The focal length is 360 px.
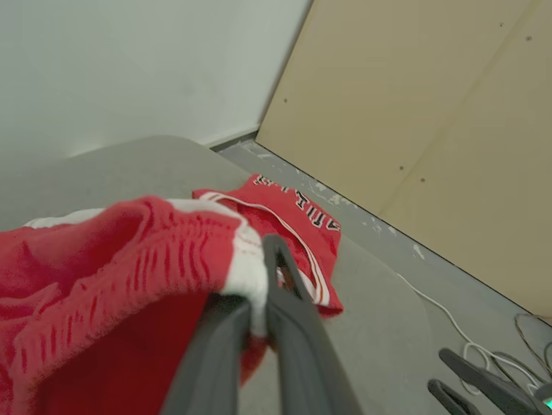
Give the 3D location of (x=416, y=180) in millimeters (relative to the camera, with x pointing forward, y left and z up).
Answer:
(1320, -493, 97)

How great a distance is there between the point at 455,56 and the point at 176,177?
1.038 m

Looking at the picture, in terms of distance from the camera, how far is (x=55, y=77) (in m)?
0.548

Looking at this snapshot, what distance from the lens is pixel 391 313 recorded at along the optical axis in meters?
0.462

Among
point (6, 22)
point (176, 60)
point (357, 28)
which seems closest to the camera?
point (6, 22)

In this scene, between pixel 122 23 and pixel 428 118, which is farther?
pixel 428 118

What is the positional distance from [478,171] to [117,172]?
3.879 ft

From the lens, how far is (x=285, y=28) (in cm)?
114.1

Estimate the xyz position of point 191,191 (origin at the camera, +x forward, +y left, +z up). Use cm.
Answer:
(44.6, 10.7, 2.0)

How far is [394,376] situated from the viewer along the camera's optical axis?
1.241 ft

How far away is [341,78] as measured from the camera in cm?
126.5

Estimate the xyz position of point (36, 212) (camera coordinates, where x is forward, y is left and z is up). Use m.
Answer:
(0.326, 0.230, -0.005)

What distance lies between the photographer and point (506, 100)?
1126 millimetres

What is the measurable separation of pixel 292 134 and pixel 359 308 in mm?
1046

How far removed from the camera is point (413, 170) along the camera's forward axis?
51.59 inches

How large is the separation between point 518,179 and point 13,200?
1.348m

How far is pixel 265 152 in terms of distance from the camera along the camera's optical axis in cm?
141.0

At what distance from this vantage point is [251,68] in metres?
1.108

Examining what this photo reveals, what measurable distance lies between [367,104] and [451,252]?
61.7 cm

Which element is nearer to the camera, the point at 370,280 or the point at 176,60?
the point at 370,280

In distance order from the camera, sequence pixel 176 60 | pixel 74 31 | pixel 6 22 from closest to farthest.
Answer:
pixel 6 22 → pixel 74 31 → pixel 176 60

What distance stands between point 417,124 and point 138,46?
3.083 ft
